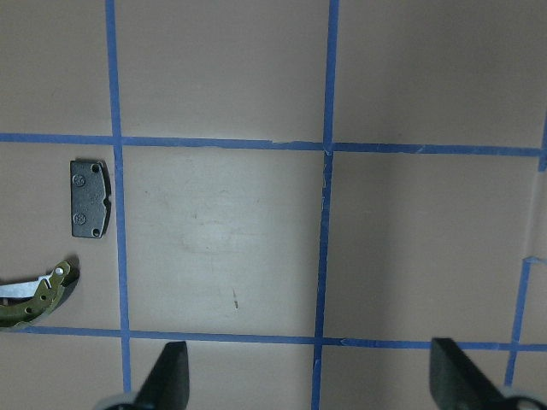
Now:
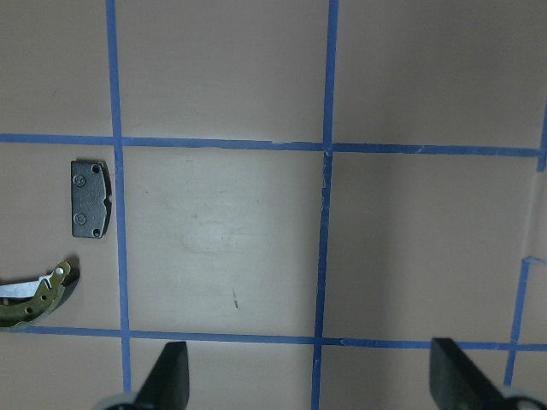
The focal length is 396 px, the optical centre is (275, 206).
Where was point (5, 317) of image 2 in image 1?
[5, 317]
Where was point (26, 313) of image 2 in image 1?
[26, 313]
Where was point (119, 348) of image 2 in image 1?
[119, 348]
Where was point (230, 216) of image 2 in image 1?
[230, 216]
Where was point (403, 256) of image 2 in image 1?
[404, 256]
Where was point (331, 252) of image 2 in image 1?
[331, 252]
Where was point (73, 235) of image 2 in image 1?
[73, 235]
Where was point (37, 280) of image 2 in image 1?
[36, 280]
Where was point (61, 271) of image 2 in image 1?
[60, 271]
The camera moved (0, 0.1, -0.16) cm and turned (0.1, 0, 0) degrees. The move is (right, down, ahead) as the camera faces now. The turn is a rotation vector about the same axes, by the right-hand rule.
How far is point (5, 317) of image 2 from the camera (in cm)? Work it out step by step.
Match in image 1: (5, 317)
Lens distortion: small
With the camera's turn undone = (5, 317) rotated by (-0.1, 0, 0) degrees = (5, 318)
Parallax in y = 318 − 317 = 1 px, too small to triangulate
Estimated depth ≈ 47.1 cm
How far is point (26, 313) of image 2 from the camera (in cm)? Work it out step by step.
Match in image 1: (26, 313)
Lens distortion: small
With the camera's turn undone = (26, 313) rotated by (-0.1, 0, 0) degrees = (26, 314)
Parallax in y = 314 − 313 = 1 px, too small to triangulate
Estimated depth ≈ 47.0 cm
